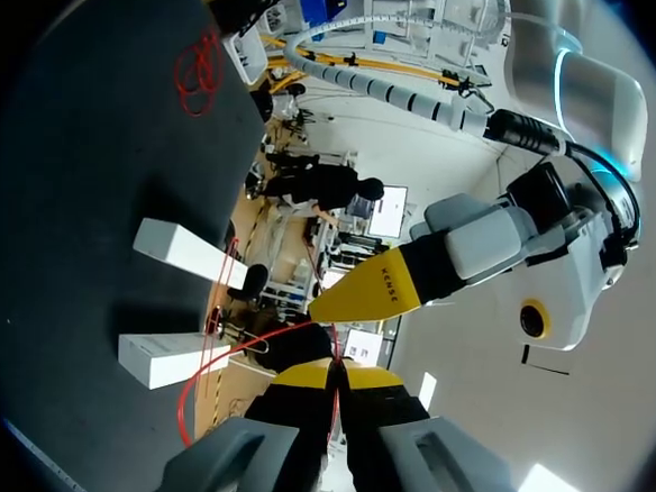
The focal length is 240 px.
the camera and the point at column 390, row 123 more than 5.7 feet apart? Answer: Yes
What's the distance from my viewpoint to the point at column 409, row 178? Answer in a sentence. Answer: From where the picture was taken, the point at column 409, row 178 is about 11.5 feet away.
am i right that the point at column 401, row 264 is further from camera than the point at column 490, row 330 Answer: No
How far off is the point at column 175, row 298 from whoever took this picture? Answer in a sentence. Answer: Seen from the camera, the point at column 175, row 298 lies at a depth of 1.5 feet.
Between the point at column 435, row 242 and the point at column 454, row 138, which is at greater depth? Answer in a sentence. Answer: Of the point at column 435, row 242 and the point at column 454, row 138, the one with the larger depth is the point at column 454, row 138.
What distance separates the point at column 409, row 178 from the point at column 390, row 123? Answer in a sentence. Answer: Measured point to point, the point at column 409, row 178 and the point at column 390, row 123 are 4.1 feet apart.
